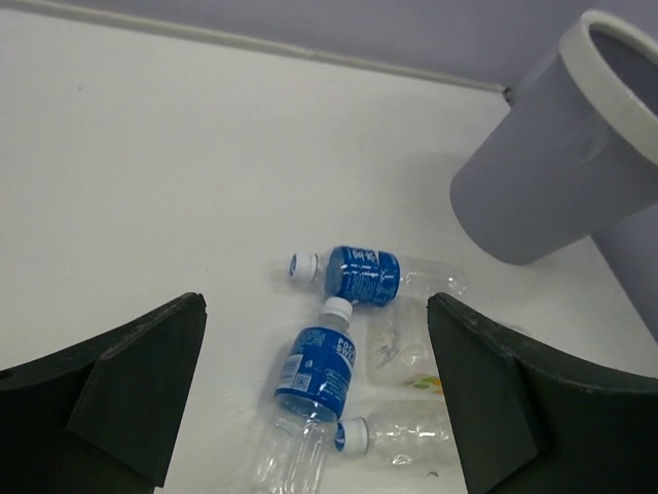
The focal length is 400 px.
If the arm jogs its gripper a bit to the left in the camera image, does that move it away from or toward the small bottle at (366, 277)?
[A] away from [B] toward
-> [A] away from
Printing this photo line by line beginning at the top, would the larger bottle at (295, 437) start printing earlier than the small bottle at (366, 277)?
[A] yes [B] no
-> [B] no
